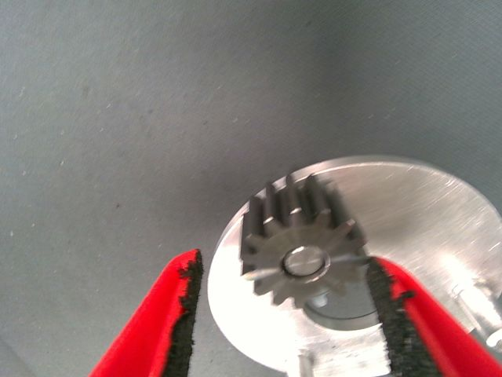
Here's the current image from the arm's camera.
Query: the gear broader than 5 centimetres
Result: No.
